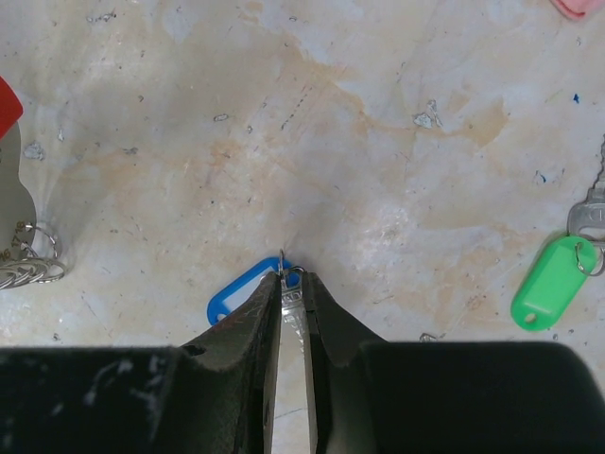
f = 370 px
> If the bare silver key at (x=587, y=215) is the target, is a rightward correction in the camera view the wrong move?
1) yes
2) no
2
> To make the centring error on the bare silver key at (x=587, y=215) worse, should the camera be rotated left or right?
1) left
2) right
1
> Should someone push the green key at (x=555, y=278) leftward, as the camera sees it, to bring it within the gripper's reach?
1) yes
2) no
1
